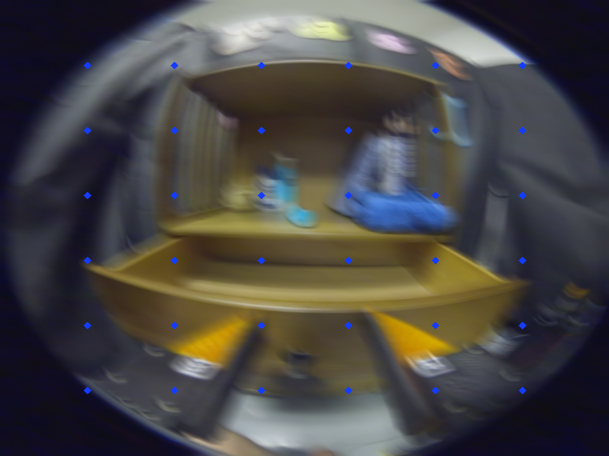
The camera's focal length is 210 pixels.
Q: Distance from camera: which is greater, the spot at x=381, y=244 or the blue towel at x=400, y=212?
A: The spot at x=381, y=244
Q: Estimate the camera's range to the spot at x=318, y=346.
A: 14.6 centimeters
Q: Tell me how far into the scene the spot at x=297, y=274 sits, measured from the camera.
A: 43.2 centimeters
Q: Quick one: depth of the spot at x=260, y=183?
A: 59.1 centimeters
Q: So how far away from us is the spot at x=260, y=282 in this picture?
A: 39.1 centimeters
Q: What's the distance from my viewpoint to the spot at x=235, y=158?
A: 66.2 centimeters
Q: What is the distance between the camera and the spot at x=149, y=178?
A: 59.3 centimeters
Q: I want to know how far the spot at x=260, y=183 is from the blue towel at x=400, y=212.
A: 41.1 centimeters
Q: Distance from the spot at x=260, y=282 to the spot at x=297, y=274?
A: 8.2 centimeters
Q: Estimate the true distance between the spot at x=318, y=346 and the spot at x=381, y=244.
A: 36.9 centimeters
